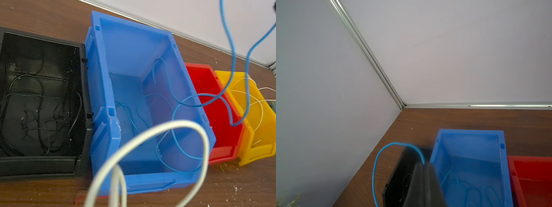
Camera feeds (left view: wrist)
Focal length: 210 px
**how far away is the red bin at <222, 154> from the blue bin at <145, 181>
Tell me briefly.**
They're about 19.5 cm apart.

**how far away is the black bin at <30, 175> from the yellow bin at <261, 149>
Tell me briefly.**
They're about 43.1 cm apart.

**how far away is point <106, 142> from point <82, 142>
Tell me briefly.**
They're about 4.2 cm apart.

